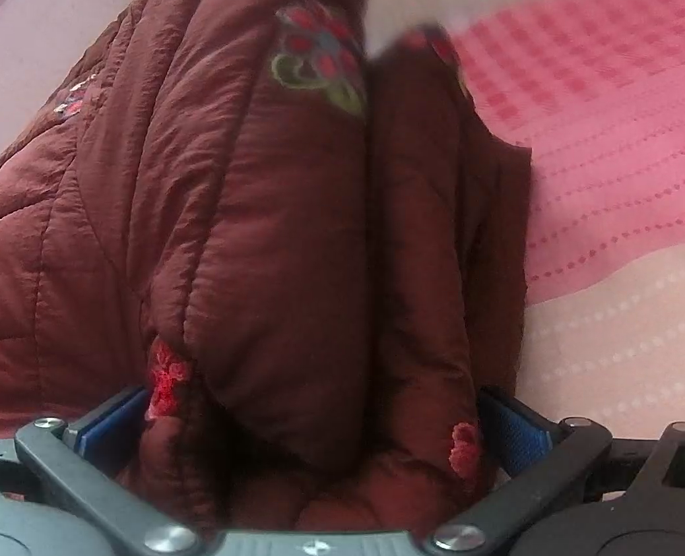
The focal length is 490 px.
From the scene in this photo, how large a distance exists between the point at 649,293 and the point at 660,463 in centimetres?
12.5

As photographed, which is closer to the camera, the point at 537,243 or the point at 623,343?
the point at 623,343

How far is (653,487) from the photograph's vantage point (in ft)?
0.211

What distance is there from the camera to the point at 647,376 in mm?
154

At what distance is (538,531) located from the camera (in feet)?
0.190

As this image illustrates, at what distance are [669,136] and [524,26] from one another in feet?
0.681

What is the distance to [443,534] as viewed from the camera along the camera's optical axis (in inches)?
2.38

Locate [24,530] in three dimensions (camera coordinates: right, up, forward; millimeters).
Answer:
(-42, -34, 51)

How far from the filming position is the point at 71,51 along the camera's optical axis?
492mm

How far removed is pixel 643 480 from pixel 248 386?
91mm

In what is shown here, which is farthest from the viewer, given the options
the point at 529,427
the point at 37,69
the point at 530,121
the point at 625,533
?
the point at 37,69

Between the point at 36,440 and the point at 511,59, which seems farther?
the point at 511,59

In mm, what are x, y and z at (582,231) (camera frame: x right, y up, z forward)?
(112, 22, 213)

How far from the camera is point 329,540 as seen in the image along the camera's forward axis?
0.060 meters

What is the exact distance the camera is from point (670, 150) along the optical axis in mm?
211

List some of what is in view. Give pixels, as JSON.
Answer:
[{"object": "jacket", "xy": [201, 207]}]

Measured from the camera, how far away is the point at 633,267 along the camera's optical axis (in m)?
0.186

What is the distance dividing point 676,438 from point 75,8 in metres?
0.628
